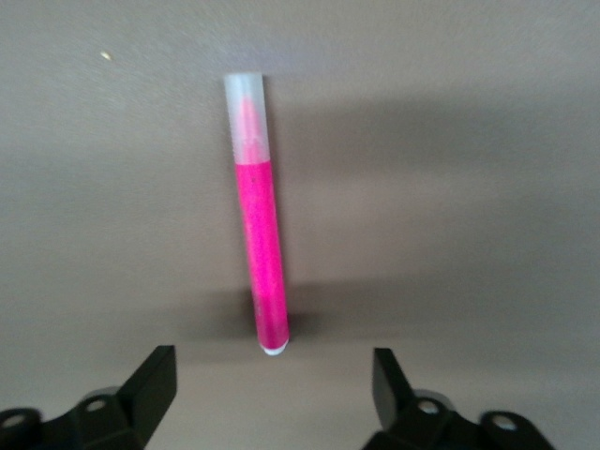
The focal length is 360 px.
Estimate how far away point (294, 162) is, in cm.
15.8
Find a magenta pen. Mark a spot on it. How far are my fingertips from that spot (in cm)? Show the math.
Where the fingertips would meet: pixel (278, 358), depth ≈ 16.4 cm
Magenta pen: pixel (245, 91), depth ≈ 14.4 cm
Ahead = object depth − fingertip depth = 14.4 − 16.4 = -2.0 cm
Right of the fingertips ≈ -1.2 cm
Down from the fingertips ≈ -11.3 cm
Distance = √(ahead² + right² + down²) = √((-2.0)² + (-1.2)² + (-11.3)²) = 11.5 cm
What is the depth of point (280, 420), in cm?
20.8
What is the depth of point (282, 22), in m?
0.140
